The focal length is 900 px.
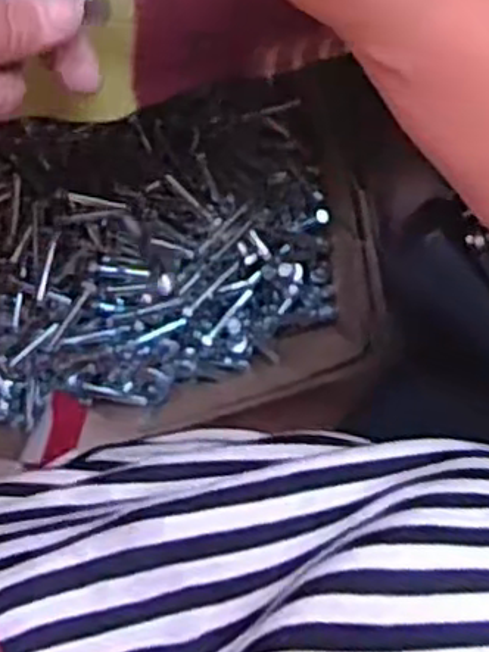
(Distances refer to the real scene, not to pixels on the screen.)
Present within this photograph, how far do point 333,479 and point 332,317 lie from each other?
41.7cm

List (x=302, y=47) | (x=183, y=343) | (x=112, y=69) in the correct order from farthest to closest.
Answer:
(x=183, y=343), (x=302, y=47), (x=112, y=69)

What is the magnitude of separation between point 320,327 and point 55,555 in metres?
0.47

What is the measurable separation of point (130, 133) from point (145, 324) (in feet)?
0.46

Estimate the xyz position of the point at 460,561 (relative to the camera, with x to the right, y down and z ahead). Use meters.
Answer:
(0.066, 0.071, 0.299)

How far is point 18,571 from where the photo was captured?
302 millimetres

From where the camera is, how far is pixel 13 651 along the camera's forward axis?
0.925 feet

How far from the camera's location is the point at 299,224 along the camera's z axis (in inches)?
28.57

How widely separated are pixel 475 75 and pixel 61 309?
0.41 meters

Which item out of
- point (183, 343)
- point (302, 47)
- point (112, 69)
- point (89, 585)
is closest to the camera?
point (89, 585)

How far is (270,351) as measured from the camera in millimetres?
731

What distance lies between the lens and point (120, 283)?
65.2 cm

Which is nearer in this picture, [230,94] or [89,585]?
[89,585]

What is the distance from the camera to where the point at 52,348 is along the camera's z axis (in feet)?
2.14

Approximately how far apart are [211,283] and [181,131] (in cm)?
11.4

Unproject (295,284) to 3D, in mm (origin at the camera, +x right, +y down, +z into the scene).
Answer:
(40, -34, 734)

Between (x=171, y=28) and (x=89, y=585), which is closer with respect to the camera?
(x=89, y=585)

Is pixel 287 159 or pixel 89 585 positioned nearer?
pixel 89 585

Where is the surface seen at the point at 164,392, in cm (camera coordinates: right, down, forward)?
(-6.3, 5.0, 71.0)

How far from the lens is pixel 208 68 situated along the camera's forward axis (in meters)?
0.38

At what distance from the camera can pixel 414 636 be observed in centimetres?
27.9

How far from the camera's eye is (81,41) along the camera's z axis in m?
0.30
